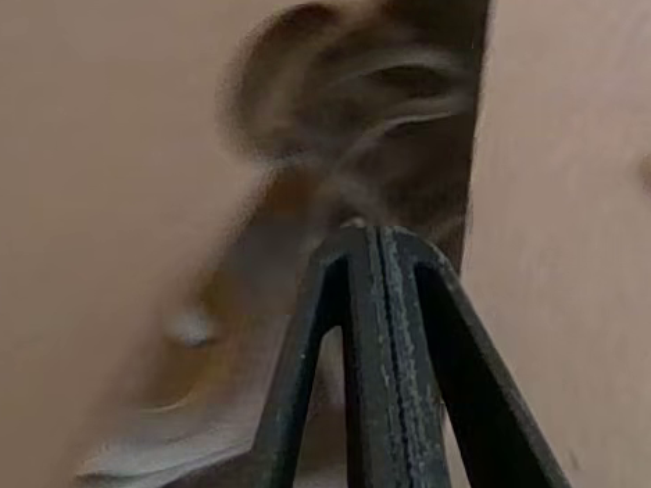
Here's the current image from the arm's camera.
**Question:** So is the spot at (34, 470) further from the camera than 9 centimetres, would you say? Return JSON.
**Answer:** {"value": true}

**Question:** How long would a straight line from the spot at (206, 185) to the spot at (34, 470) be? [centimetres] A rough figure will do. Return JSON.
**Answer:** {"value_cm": 6}

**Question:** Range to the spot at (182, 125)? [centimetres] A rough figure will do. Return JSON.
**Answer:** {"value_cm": 16}

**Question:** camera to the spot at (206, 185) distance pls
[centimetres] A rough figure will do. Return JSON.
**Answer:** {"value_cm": 15}

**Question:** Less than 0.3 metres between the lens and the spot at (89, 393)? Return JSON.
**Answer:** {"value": true}

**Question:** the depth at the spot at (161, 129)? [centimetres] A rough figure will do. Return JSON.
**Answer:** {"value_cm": 16}

